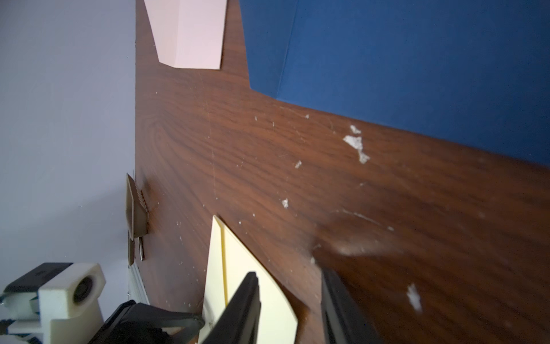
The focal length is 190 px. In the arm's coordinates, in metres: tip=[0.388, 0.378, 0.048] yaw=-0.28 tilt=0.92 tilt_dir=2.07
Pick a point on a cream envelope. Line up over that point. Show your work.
Cream envelope: at (228, 252)
Where the gripper would land: (308, 270)
Gap right in the image ~ -0.087 m
Gap up in the image ~ -0.006 m (as if seen from straight overhead; perspective puts the point's pixel above the landing spot)
Image right, in the arm's axes = (cos(yaw), sin(yaw)) = (cos(-0.28), sin(-0.28)) = (0.961, -0.276)
Image up, in the arm's axes = (-sin(yaw), cos(yaw)) = (0.276, 0.961)
Move = gap right * image right + gap up * image up = -0.087 * (0.961, -0.276) + (-0.006) * (0.276, 0.961) = (-0.085, 0.018) m
New position = tip + move = (0.388, 0.378) + (-0.085, 0.018) = (0.303, 0.396) m
Distance to move = sqrt((-0.085)**2 + 0.018**2) = 0.087 m
Lined up already (within 0.02 m)? 0.087 >= 0.02, so no
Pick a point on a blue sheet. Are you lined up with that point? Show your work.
Blue sheet: at (440, 69)
Where the gripper would land: (308, 270)
Gap right in the image ~ 0.066 m
Gap up in the image ~ 0.078 m
Image right, in the arm's axes = (cos(yaw), sin(yaw)) = (cos(-0.28), sin(-0.28)) = (0.961, -0.276)
Image up, in the arm's axes = (-sin(yaw), cos(yaw)) = (0.276, 0.961)
Move = gap right * image right + gap up * image up = 0.066 * (0.961, -0.276) + 0.078 * (0.276, 0.961) = (0.085, 0.057) m
New position = tip + move = (0.388, 0.378) + (0.085, 0.057) = (0.473, 0.435) m
Distance to move = sqrt(0.085**2 + 0.057**2) = 0.102 m
Lined up (within 0.02 m)? 0.102 >= 0.02, so no
